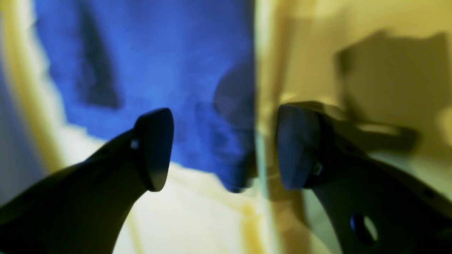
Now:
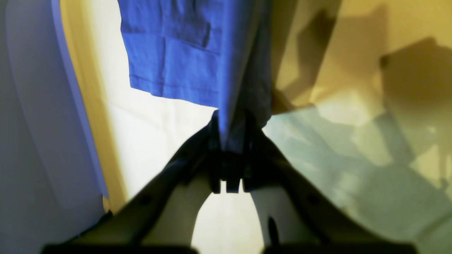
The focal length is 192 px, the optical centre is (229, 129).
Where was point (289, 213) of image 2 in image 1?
on the gripper
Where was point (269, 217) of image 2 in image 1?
on the gripper
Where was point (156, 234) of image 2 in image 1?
on the gripper
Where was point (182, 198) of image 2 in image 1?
on the gripper
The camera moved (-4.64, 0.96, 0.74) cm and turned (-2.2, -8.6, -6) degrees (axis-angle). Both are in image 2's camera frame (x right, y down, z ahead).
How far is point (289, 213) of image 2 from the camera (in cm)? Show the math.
Same point in image 1: it moves with the camera, so can't triangulate
Estimated depth ≈ 6.3 cm
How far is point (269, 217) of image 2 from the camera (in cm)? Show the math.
Same point in image 1: it moves with the camera, so can't triangulate
Estimated depth ≈ 8.1 cm
